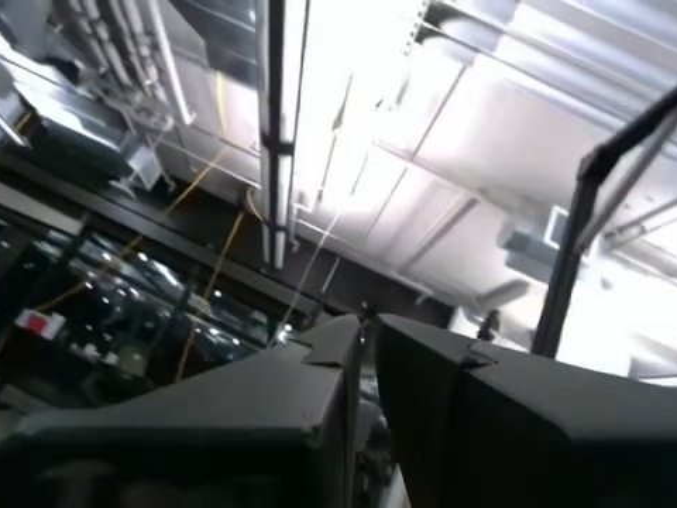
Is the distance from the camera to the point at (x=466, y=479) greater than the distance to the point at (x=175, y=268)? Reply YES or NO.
NO
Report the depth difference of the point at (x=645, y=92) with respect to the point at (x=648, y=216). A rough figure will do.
-0.8 metres
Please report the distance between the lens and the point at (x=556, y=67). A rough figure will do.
1.8 metres
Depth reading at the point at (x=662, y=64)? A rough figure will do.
1.6 metres
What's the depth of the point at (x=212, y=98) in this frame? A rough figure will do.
3.3 metres
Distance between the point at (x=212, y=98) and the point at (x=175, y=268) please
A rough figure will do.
1.9 metres
